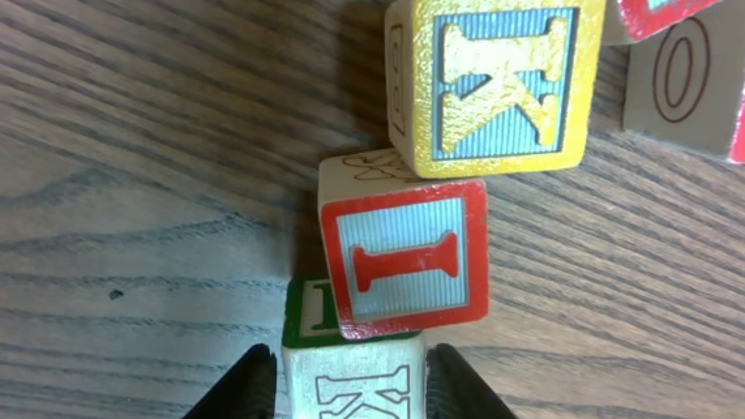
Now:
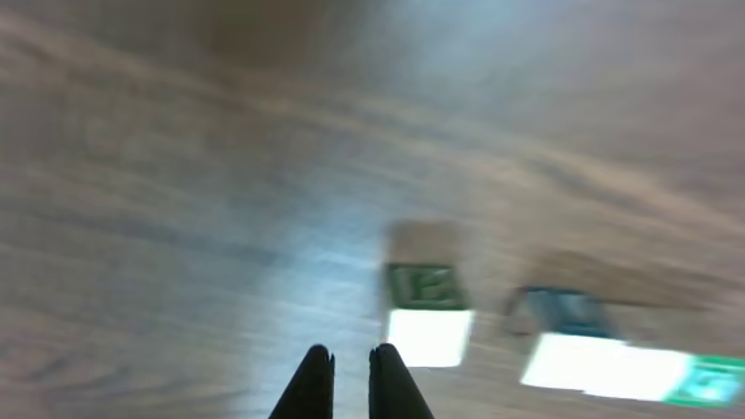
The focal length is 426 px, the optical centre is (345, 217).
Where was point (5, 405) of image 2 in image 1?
out of view
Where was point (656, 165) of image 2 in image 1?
out of view
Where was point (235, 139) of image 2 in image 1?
out of view
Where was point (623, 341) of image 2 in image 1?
out of view
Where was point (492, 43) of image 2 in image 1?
out of view
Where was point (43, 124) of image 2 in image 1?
out of view
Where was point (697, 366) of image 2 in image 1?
out of view
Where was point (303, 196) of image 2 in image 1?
out of view
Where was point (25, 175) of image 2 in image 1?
out of view
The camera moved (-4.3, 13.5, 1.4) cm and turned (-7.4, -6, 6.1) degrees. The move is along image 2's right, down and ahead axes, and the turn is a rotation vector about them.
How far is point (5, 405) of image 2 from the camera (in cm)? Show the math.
Match in image 1: out of view, so can't triangulate
Depth: about 23.4 cm
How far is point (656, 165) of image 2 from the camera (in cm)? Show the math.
Match in image 1: out of view, so can't triangulate
Depth: about 16.2 cm
